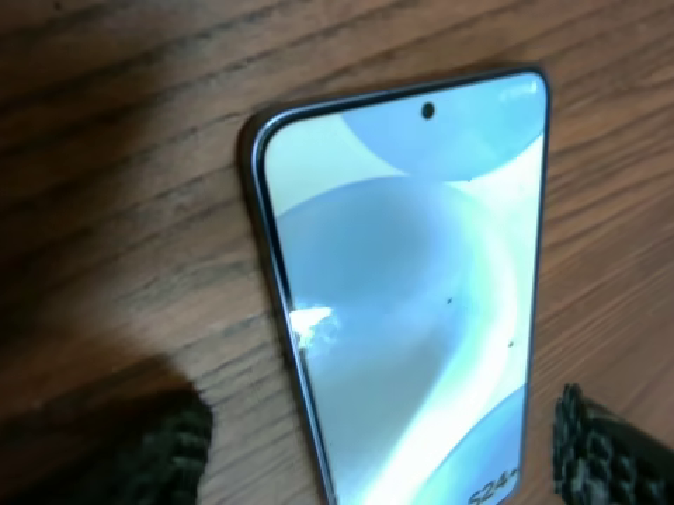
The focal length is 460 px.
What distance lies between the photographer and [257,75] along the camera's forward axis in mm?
84

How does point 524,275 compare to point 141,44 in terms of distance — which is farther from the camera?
point 524,275

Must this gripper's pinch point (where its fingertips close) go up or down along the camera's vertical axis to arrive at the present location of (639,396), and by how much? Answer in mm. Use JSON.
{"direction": "down", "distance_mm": 44}

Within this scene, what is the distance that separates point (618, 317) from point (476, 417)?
93mm

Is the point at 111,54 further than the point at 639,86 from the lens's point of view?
No

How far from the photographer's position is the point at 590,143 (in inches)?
5.33

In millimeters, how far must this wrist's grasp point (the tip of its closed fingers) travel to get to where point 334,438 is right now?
25

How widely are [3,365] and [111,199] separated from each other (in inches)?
1.30

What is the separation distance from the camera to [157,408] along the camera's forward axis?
0.319 ft

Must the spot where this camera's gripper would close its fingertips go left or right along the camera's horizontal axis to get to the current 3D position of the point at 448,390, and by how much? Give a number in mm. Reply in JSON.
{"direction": "right", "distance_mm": 23}

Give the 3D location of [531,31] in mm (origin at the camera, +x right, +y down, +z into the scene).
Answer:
(49, -55, 109)

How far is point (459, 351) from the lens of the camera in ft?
0.41

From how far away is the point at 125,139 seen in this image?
0.08m

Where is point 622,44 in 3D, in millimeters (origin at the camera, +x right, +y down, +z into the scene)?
(85, -62, 127)

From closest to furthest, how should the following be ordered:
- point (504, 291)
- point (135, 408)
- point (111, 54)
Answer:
point (111, 54) → point (135, 408) → point (504, 291)

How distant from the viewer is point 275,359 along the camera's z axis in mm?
107

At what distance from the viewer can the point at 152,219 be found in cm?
8.4

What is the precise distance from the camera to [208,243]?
90 millimetres

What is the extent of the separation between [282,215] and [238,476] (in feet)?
0.22

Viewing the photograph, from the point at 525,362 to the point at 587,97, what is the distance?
8.4cm

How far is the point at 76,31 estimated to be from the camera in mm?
70

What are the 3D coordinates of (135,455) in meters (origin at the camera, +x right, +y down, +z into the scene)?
(-0.032, 0.032, 0.075)

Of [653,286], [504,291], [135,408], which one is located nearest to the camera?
[135,408]

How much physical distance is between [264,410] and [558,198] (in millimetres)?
105

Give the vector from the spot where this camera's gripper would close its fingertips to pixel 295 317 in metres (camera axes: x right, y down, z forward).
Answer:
(-0.017, -0.020, 0.002)

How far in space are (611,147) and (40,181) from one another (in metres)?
0.15
